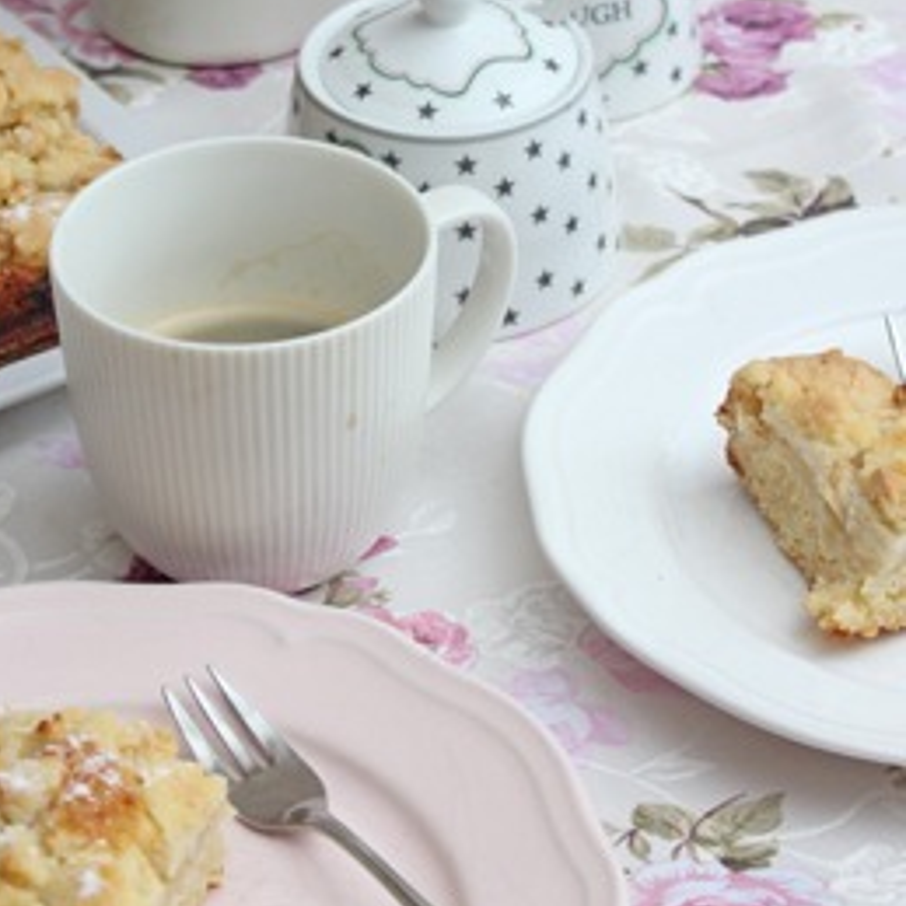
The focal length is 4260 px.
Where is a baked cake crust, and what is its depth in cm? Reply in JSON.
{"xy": [19, 893], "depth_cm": 82.4}
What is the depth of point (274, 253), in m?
0.986
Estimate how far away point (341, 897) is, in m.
0.858
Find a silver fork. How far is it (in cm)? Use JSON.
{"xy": [306, 806], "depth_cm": 86.9}
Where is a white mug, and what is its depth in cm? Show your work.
Position in the image: (264, 348)
Edge pixels: (155, 568), (358, 155)
Size in pixels = sqrt((358 - 155)^2 + (568 - 155)^2) = 460 px
Real size: about 10.2 cm
Distance from the camera = focal length * real size / size in pixels = 4260 * 10.2 / 460 = 94.5 cm
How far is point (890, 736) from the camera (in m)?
0.877
